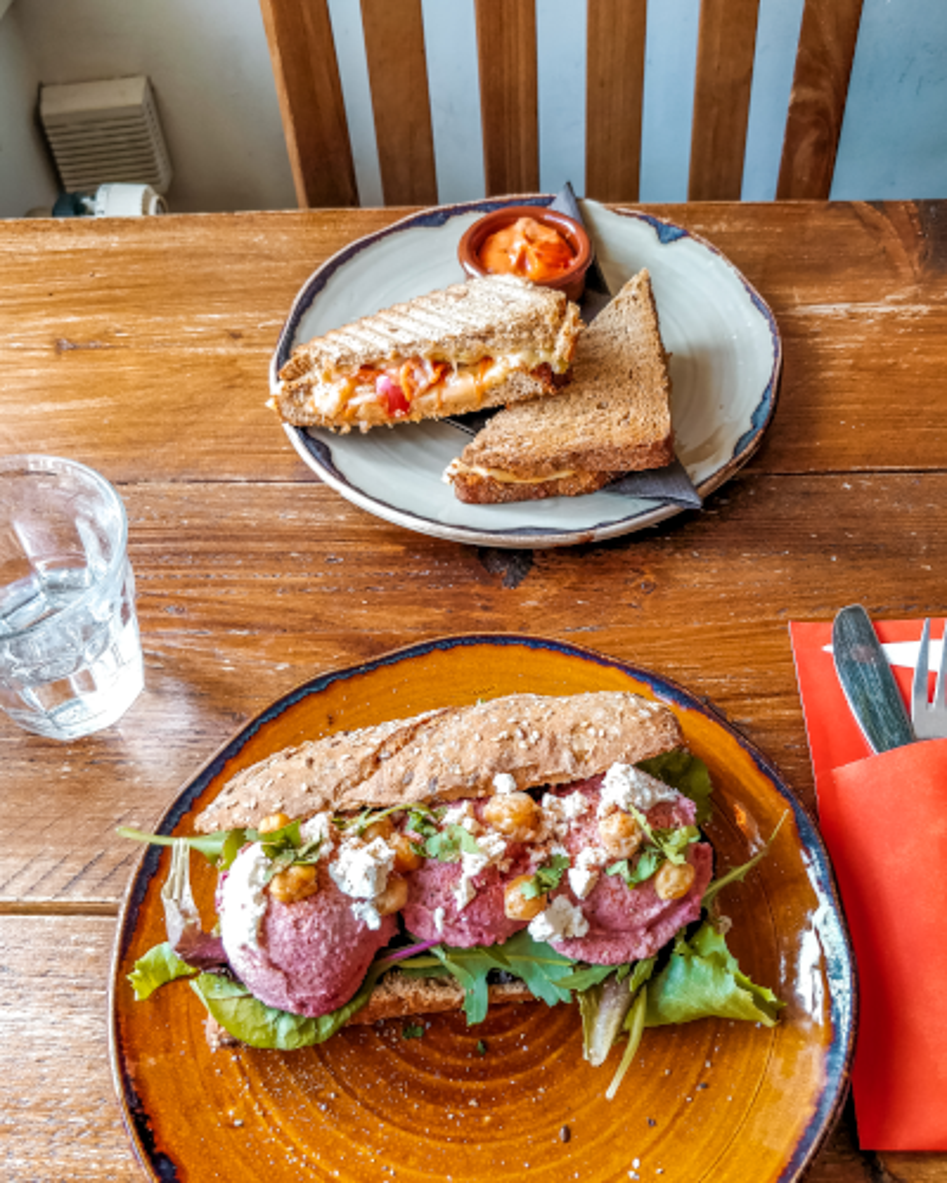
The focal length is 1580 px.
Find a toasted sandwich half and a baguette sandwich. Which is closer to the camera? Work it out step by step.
Toasted sandwich half: at (434, 358), depth ≈ 83.2 cm
Baguette sandwich: at (458, 874), depth ≈ 57.2 cm
Compare the depths: 57.2 < 83.2
Closer to the camera: baguette sandwich
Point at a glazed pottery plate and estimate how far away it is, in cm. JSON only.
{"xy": [422, 453], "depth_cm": 78.1}
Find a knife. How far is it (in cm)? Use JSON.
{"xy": [870, 682], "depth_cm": 65.8}
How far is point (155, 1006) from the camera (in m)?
0.578
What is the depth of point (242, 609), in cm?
72.1
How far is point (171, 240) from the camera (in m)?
0.905
